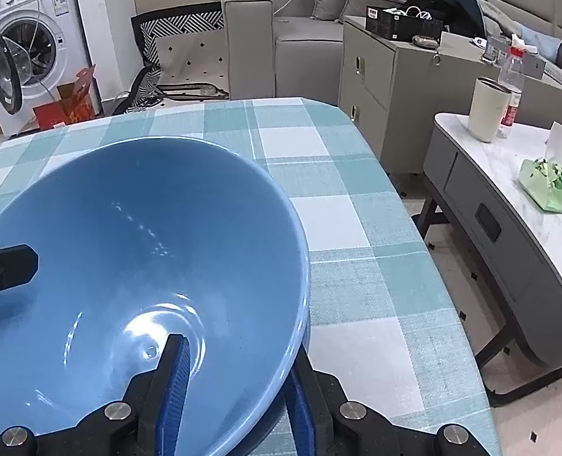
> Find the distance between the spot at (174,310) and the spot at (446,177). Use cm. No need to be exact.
Roughly 71 cm.
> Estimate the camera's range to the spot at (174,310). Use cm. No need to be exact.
Roughly 19 cm.
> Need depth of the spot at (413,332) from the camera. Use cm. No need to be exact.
Roughly 24 cm.
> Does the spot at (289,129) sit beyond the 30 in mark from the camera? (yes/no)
No.
